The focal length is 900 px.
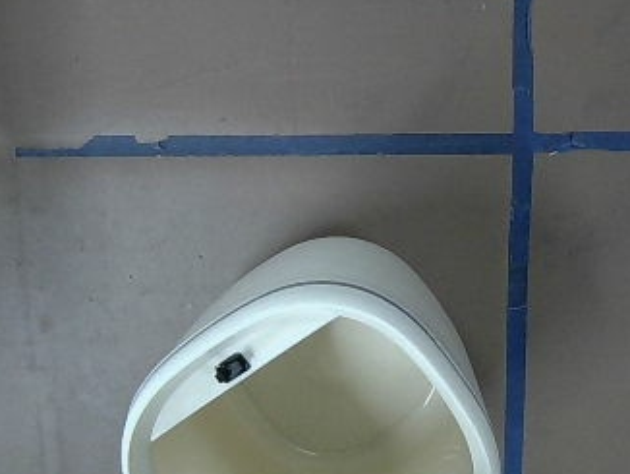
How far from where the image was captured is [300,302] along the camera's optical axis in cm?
31.8

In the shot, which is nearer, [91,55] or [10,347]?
[91,55]

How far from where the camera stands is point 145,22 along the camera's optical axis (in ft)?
1.436

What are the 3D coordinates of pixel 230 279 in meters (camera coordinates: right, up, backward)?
(-0.042, -0.022, -0.459)

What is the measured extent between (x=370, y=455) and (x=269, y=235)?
0.405ft

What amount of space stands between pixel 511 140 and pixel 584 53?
5.3 cm

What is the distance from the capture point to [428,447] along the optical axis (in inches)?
17.25

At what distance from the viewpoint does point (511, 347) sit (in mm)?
453

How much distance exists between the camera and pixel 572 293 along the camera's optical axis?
0.443 meters

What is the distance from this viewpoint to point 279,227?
1.482 ft

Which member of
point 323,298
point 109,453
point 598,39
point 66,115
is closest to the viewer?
point 323,298

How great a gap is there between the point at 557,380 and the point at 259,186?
181mm

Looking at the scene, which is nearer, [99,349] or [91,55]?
[91,55]

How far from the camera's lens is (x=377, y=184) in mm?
442

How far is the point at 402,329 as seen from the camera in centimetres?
31.4

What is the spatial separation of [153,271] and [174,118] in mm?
78

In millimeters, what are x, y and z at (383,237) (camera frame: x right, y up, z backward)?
(34, 0, -448)

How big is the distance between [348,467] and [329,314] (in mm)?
165

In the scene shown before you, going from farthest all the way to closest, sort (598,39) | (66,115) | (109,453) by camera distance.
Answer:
(109,453)
(66,115)
(598,39)

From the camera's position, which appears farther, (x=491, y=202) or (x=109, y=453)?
(x=109, y=453)

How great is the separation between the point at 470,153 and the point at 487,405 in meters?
0.132

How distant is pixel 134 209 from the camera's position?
457mm

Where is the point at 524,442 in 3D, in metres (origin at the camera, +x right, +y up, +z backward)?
(0.110, -0.108, -0.462)
